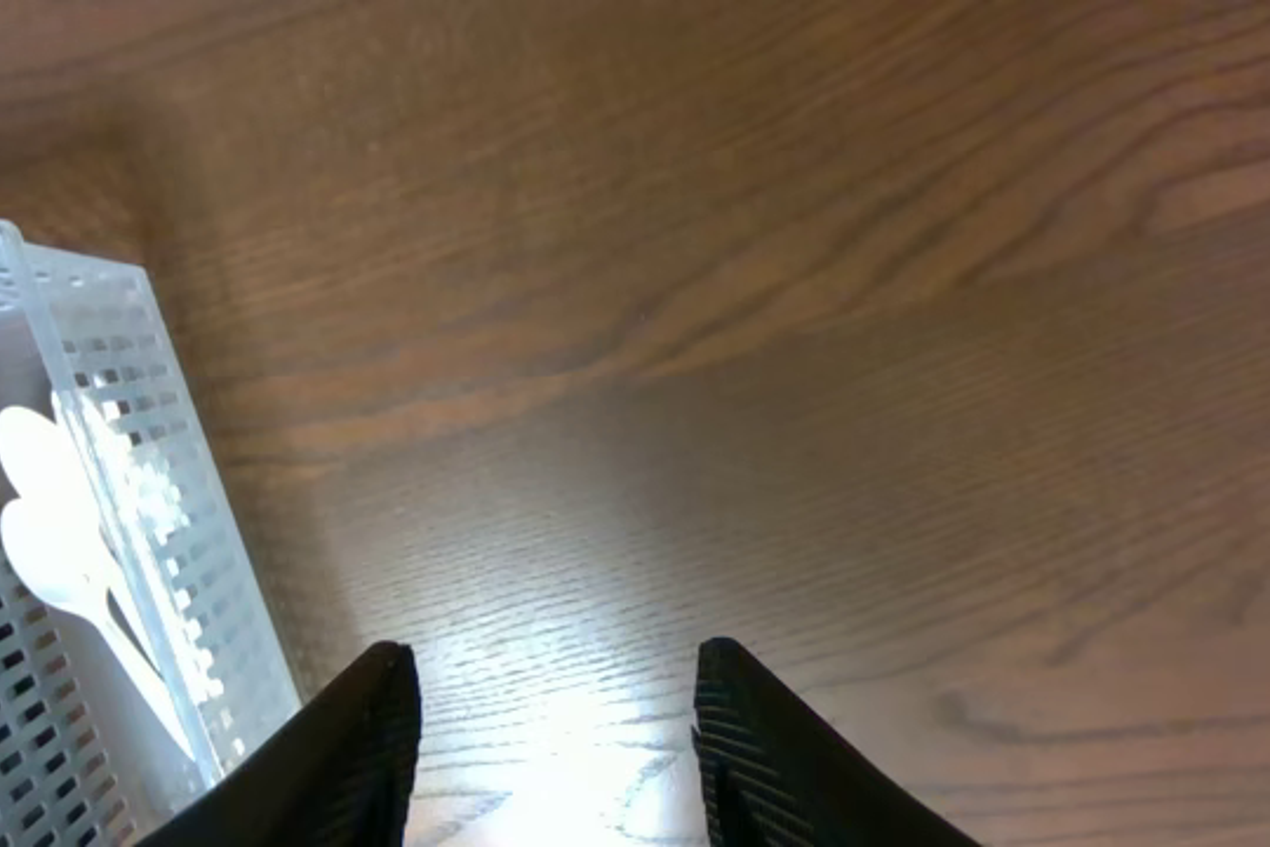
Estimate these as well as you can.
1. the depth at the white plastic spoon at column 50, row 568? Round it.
36 centimetres
